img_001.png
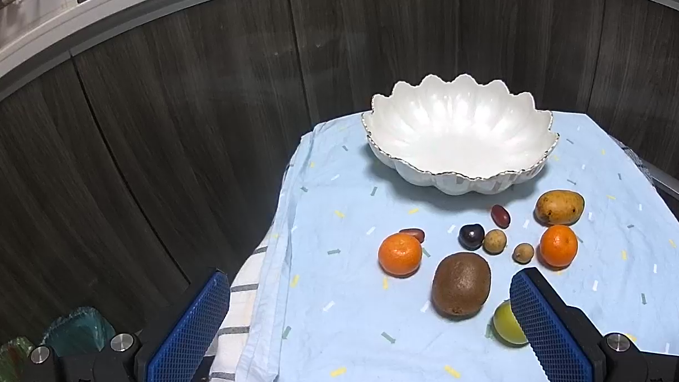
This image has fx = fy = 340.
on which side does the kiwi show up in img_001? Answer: Right
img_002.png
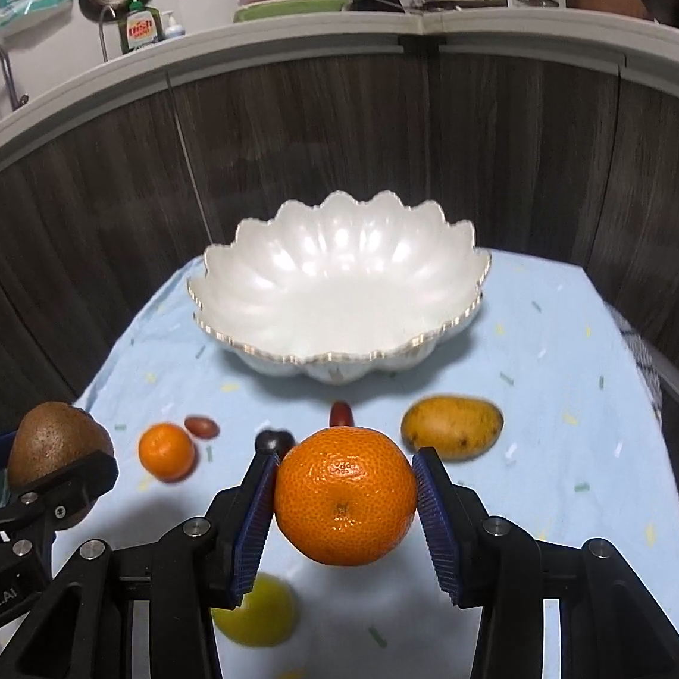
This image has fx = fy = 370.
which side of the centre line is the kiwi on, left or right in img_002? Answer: Left
